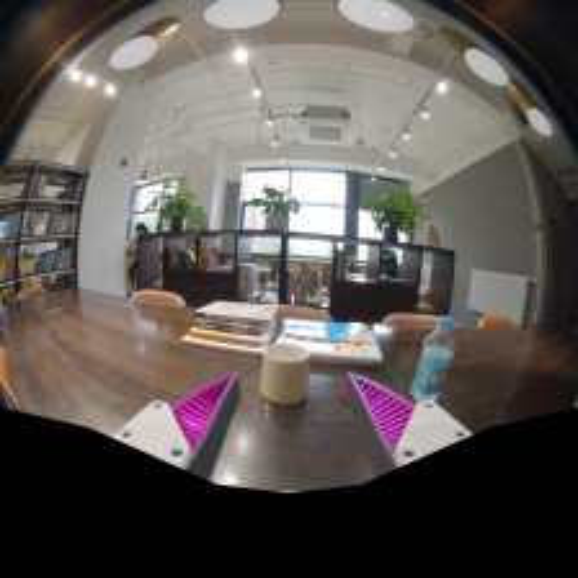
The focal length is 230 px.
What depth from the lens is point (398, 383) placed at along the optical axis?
0.427 m

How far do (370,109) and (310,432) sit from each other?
5010 millimetres

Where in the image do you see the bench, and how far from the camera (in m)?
[104, 349], 0.434 m

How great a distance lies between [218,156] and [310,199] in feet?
10.049

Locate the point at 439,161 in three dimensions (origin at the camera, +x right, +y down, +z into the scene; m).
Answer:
(3.707, -3.135, 3.920)

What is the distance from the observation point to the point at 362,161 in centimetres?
533.2

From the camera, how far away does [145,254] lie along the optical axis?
2079mm

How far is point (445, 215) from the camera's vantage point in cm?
410.2

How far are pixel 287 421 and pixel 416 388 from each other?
0.253 m

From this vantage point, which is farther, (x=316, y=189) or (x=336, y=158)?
(x=316, y=189)

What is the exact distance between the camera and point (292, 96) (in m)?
3.148

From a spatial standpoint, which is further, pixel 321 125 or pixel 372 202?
pixel 321 125

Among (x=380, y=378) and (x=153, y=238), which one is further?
(x=153, y=238)

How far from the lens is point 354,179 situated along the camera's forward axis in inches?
234.60

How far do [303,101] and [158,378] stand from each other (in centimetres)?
490.7

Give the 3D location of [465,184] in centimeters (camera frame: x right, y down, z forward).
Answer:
(353.9, -208.8, 306.5)

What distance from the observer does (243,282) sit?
1.849 meters

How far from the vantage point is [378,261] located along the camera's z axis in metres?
1.681
